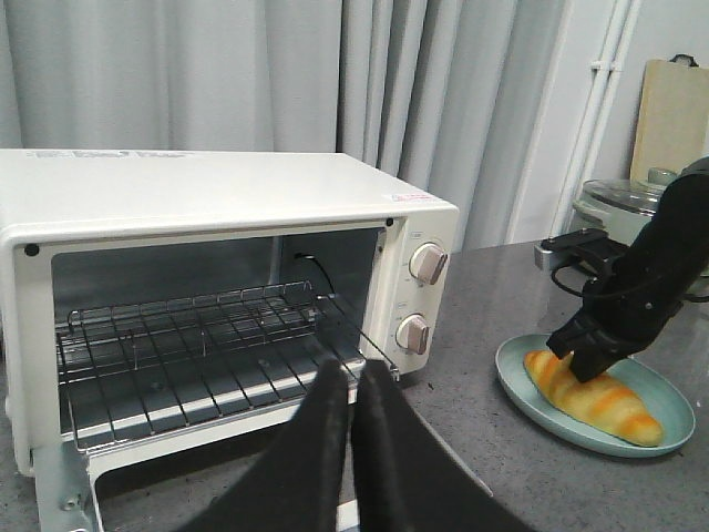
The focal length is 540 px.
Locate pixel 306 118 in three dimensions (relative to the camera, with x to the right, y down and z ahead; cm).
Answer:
(-6.6, -17.1, 74.1)

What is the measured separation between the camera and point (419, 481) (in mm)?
70

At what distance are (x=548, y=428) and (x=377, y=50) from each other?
51.8 cm

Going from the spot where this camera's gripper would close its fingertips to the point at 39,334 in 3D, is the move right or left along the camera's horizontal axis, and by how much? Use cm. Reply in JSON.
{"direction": "left", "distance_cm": 19.6}

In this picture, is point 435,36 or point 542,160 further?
point 542,160

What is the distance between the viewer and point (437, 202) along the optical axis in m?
0.500

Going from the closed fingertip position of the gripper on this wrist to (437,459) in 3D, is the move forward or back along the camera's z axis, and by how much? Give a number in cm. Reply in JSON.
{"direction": "back", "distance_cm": 4.0}

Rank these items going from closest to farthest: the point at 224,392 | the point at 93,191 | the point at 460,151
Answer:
the point at 93,191 < the point at 224,392 < the point at 460,151

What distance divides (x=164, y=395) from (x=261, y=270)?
0.237m

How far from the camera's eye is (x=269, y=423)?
43.8 cm

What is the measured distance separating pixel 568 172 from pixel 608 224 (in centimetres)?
18.0

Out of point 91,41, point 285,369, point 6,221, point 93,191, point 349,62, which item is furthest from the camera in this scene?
point 349,62

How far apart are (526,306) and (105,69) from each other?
62.5 centimetres

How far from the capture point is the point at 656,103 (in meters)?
1.069

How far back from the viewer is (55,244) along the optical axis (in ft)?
1.079

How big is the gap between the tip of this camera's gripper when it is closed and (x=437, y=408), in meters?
0.458

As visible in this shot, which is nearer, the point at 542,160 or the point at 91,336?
the point at 91,336

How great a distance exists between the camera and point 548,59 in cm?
93.9

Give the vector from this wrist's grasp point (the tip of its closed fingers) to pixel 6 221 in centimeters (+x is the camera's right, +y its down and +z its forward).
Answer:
(-20.4, -4.6, 20.7)

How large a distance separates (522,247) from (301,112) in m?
0.534

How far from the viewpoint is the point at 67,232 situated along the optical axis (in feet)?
1.060

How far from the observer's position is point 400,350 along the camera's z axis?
20.66 inches

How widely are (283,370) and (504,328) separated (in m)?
0.350

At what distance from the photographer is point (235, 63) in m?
0.647

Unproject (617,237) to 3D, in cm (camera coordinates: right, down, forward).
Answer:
(44.0, -1.0, 92.3)

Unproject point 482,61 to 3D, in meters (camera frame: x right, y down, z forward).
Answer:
(0.199, -0.286, 0.860)

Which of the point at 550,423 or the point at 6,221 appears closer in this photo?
the point at 6,221
